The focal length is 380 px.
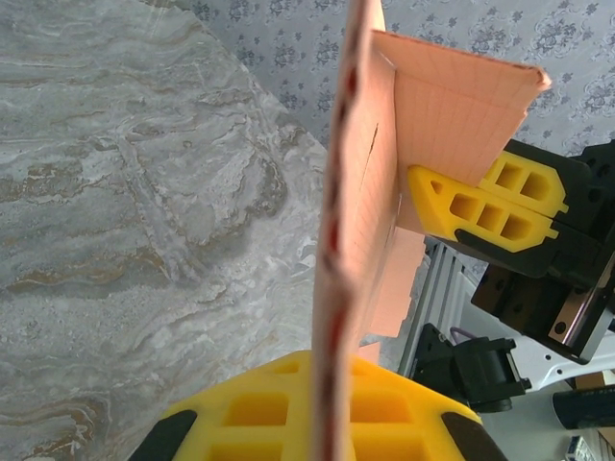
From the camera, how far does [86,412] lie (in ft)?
1.031

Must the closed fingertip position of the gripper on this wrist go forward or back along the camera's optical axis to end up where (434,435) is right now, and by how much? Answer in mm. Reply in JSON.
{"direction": "back", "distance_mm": 37}

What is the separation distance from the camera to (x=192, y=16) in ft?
2.110

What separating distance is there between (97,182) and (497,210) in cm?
40.4

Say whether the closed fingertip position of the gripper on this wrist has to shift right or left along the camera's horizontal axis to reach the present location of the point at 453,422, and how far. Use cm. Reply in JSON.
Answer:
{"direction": "right", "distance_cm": 2.1}

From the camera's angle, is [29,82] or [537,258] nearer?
[537,258]

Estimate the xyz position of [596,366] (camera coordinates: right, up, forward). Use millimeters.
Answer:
(309, -147, 405)

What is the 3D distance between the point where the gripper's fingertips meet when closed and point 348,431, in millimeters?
36

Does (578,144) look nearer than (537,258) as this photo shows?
No

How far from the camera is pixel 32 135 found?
1.283ft

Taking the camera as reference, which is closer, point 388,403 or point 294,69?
point 388,403

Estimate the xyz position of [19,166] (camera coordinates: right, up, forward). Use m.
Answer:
(-0.291, 0.064, 0.370)

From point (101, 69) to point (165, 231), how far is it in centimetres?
23.8

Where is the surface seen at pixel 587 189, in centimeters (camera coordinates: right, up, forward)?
(11.7, 1.8, 15.8)

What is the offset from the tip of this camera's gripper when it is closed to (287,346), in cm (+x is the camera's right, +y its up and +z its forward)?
(-3.1, -10.5, 36.7)

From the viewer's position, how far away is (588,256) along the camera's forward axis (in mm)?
157

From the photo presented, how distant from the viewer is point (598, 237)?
159mm

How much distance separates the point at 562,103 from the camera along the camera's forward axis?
56.4cm

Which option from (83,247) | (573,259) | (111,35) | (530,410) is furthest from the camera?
(530,410)

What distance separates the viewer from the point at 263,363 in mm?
431

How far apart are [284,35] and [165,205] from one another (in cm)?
41.7

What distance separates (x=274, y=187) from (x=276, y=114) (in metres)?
0.162

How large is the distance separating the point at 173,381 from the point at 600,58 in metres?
0.675

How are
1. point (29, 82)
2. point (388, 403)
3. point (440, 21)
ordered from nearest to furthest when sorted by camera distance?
point (388, 403) < point (29, 82) < point (440, 21)

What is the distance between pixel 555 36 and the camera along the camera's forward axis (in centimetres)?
52.2

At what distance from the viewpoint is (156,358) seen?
365mm

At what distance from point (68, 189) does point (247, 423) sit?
40.6 cm
